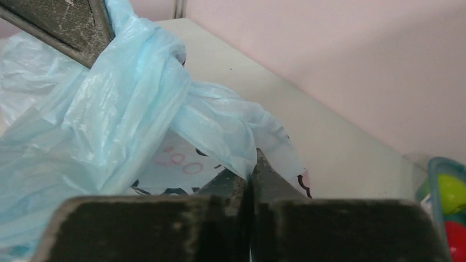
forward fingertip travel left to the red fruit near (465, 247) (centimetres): 1.5
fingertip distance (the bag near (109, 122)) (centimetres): 7.7
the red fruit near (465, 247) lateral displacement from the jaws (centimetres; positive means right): 32.3
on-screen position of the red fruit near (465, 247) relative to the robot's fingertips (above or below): below
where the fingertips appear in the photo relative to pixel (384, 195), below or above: above
